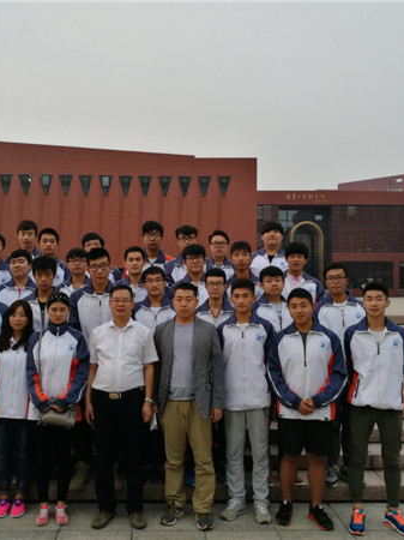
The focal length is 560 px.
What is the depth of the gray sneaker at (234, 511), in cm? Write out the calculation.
Edges: (222, 511), (244, 511)
Real size across the line of sight ~ 17.2 cm
Size in the image = 244 - 222 = 22 px
Depth = focal length * real size / size in the image = 560 * 17.2 / 22 = 437.8 cm
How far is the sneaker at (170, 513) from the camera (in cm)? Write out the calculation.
Edges: (172, 502), (162, 525)
Real size across the line of sight ~ 19.1 cm
Size in the image = sqrt((172 - 162)**2 + (525 - 502)**2) = 25 px
Depth = focal length * real size / size in the image = 560 * 19.1 / 25 = 427.8 cm
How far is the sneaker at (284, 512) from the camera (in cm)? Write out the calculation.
Edges: (283, 501), (283, 526)
Real size across the line of sight ~ 18.3 cm
Size in the image = 526 - 501 = 25 px
Depth = focal length * real size / size in the image = 560 * 18.3 / 25 = 409.9 cm
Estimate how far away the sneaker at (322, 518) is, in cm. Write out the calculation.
Edges: (312, 506), (329, 531)
Real size across the line of sight ~ 22.6 cm
Size in the image = sqrt((329 - 312)**2 + (531 - 506)**2) = 30 px
Depth = focal length * real size / size in the image = 560 * 22.6 / 30 = 421.9 cm
